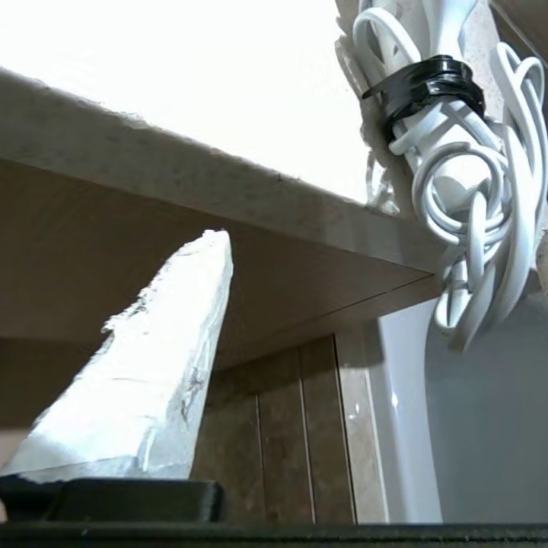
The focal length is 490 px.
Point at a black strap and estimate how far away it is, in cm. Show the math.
Pixel: (424, 87)
Opposite edges: (380, 109), (472, 80)
Size in the image = sqrt((472 - 380)^2 + (109 - 80)^2) = 96 px
Real size ≈ 3.9 cm
Depth = focal length * real size / size in the image = 490 * 3.9 / 96 = 19.9 cm
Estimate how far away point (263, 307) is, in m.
0.399
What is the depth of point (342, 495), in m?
0.503
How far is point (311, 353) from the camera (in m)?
0.566
